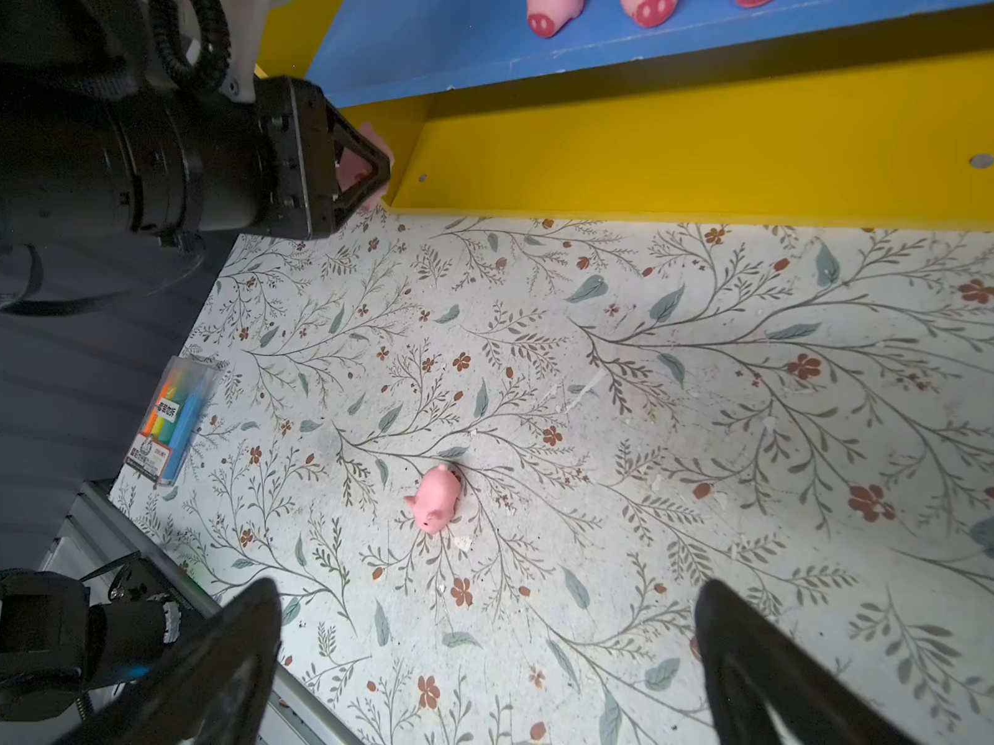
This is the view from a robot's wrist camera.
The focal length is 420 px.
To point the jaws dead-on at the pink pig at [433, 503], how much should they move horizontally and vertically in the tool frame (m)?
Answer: Shift 0.038 m left and 0.137 m down.
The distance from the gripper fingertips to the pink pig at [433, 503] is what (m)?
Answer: It measures 0.221 m.
